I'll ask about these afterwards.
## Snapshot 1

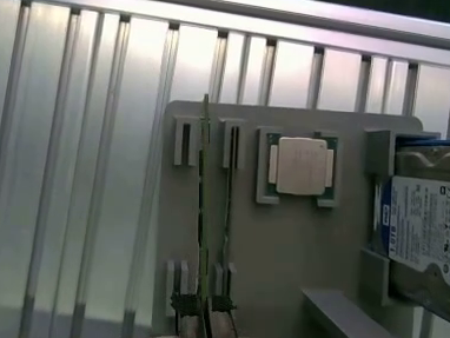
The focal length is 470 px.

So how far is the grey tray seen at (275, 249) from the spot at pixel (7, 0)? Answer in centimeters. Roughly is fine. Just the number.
29
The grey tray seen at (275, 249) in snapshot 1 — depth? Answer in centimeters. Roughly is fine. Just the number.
37
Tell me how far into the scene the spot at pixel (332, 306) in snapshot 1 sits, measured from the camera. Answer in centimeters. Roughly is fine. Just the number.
35
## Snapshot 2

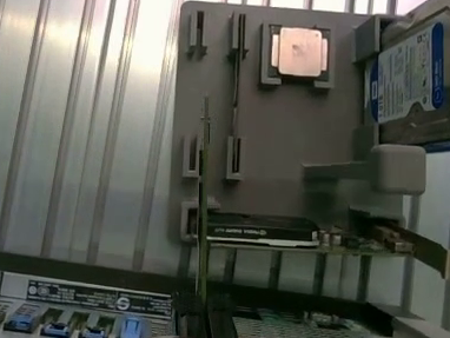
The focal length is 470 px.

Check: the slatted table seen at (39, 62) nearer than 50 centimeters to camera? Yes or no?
yes
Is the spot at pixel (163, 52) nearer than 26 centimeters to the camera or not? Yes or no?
no
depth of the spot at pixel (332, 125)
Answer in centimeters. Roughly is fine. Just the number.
42
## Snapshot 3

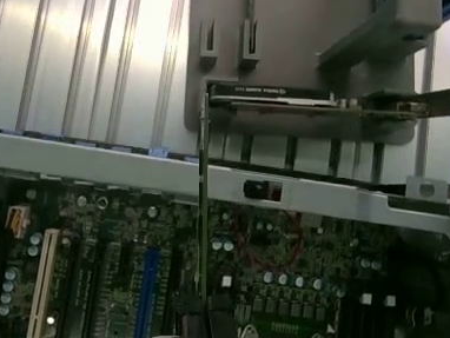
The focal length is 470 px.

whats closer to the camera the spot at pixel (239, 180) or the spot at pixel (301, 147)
spot at pixel (239, 180)
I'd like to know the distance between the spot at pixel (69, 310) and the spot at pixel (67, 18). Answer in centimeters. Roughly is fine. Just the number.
25
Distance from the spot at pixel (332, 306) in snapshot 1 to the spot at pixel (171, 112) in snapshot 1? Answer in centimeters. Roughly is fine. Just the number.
19
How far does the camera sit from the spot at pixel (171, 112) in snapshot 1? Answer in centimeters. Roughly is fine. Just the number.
36
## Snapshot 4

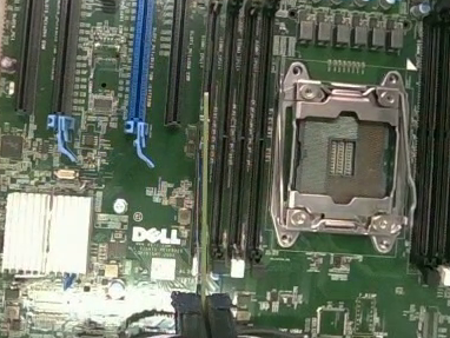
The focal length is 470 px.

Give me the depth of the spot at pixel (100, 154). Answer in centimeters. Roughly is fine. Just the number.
25
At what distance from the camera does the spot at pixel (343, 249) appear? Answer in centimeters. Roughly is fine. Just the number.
27
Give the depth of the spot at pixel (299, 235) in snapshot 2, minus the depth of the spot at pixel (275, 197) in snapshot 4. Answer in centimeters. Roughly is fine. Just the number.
8
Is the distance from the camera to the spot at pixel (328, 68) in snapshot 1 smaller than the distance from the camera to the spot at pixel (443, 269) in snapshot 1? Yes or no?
no
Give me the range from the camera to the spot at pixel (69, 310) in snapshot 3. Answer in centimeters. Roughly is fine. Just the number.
37
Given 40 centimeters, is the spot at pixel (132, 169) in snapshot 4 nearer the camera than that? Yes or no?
yes
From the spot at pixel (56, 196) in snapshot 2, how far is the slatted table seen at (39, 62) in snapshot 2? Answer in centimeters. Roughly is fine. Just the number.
12
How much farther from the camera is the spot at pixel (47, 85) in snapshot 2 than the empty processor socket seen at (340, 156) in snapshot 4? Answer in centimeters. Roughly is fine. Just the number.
12
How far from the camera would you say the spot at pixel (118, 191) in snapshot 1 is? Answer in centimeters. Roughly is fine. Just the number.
36
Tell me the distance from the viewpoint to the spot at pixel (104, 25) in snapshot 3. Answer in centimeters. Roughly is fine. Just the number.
40
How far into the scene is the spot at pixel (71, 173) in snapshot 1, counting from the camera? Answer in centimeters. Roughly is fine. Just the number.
36
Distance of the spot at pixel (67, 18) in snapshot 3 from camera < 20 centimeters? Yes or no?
no
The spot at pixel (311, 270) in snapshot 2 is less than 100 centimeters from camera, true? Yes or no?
yes
